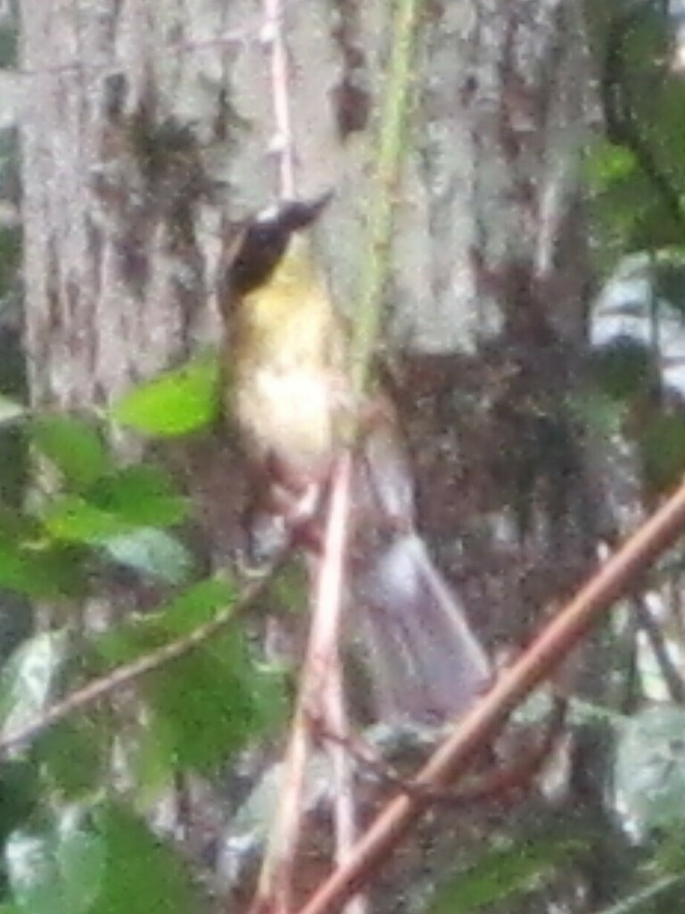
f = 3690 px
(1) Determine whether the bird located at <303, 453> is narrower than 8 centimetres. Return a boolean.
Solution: true
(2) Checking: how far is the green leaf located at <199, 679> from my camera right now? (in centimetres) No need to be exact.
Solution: 85 centimetres
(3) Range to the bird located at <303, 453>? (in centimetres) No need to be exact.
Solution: 78 centimetres
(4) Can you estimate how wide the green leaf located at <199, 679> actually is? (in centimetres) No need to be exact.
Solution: 4 centimetres
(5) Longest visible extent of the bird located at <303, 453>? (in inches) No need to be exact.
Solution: 4 inches
